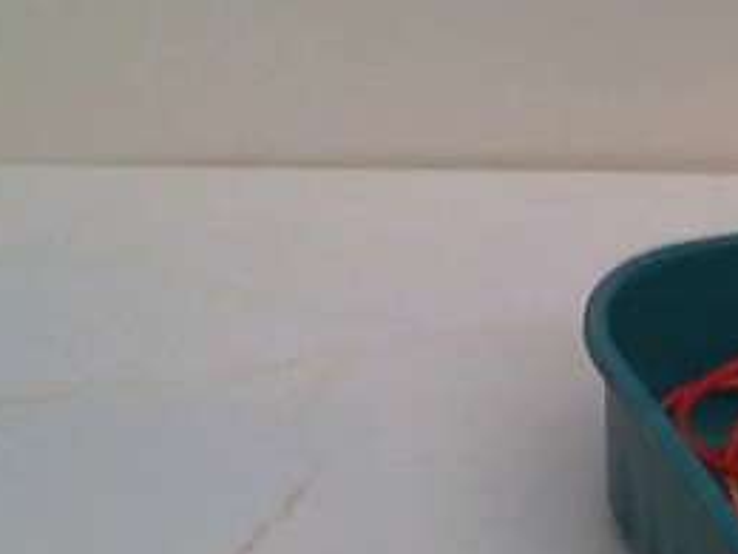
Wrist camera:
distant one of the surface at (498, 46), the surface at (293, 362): the surface at (498, 46)
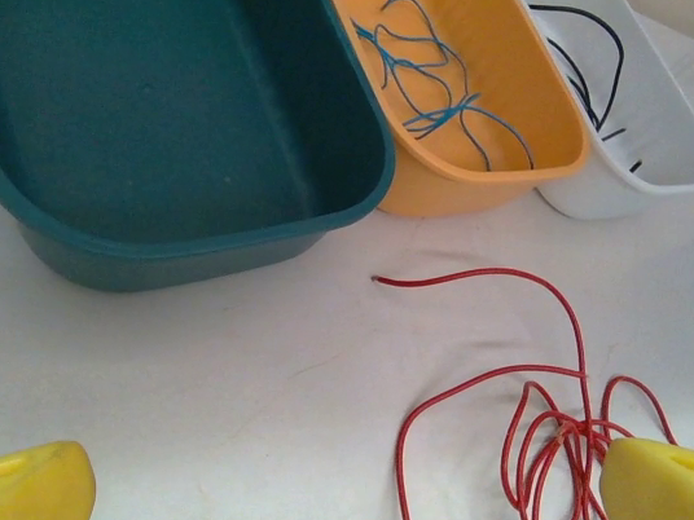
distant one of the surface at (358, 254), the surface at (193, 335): the surface at (358, 254)
